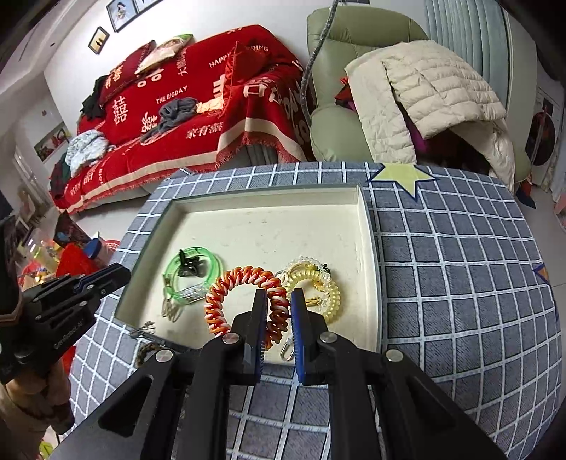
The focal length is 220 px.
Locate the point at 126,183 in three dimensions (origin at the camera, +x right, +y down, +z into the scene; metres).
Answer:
(-0.969, -0.377, 1.121)

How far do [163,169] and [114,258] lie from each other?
877 millimetres

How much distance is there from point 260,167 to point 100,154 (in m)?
1.950

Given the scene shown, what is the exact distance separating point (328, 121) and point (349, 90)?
0.265 m

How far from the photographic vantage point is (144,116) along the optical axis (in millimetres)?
1290

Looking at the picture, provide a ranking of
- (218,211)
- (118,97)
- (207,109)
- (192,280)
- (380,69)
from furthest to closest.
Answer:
(118,97), (207,109), (380,69), (218,211), (192,280)

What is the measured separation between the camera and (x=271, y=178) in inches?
13.73

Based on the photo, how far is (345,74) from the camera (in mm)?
745

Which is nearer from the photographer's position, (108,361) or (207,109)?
(108,361)

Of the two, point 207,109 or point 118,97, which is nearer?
point 207,109

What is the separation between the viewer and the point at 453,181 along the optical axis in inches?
10.60

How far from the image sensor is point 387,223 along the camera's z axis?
250 mm

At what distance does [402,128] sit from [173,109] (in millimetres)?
1236

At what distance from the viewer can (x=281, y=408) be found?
0.150m

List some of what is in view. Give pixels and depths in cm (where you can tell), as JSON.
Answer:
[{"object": "cream-lined tray", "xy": [369, 248], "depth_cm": 20.7}, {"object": "thin chain", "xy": [141, 331]}, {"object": "yellow coil bracelet", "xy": [327, 294]}, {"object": "green bangle", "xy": [212, 262]}, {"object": "brown braided bracelet", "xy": [146, 350]}, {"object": "red-and-white coil bracelet", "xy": [226, 301]}]

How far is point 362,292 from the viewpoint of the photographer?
0.203m

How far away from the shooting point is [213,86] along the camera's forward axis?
3.684 ft

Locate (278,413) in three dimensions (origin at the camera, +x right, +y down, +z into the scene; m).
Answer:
(0.002, 0.151, 0.148)
